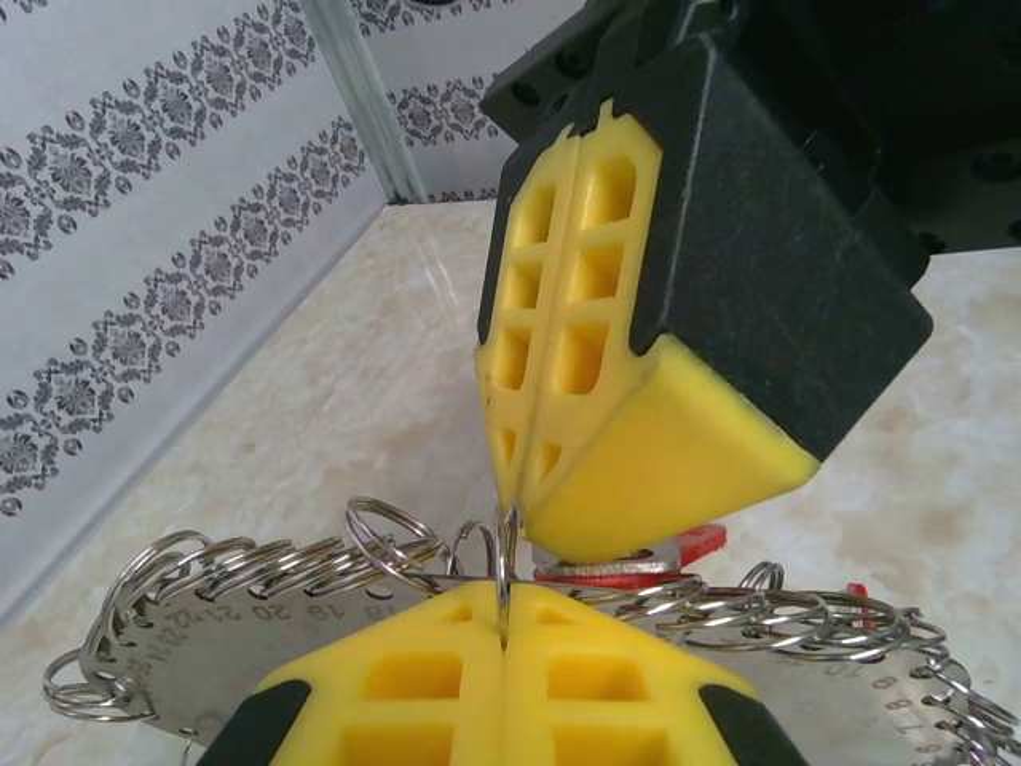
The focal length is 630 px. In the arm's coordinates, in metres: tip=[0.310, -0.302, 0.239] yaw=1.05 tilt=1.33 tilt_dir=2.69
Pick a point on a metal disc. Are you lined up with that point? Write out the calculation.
Metal disc: pixel (158, 661)
Spot straight below the gripper: (505, 617)
Offset right in the picture ≈ -0.068 m
Offset up in the picture ≈ 0.005 m, ignoring height (the point only appears below the landing spot because of the viewpoint)
Picture right, in the arm's axes = (cos(yaw), sin(yaw)) = (cos(1.05), sin(1.05)) = (0.498, 0.867)
Picture up, in the arm's axes = (-sin(yaw), cos(yaw)) = (-0.867, 0.498)
Move = offset right * picture right + offset up * picture up = -0.068 * (0.498, 0.867) + 0.005 * (-0.867, 0.498) = (-0.038, -0.056) m
New position = tip + move = (0.310, -0.302) + (-0.038, -0.056) = (0.272, -0.358) m
Distance to move = sqrt((-0.038)^2 + (-0.056)^2) = 0.068 m
Lined up (within 0.02 m)? 0.068 >= 0.02, so no
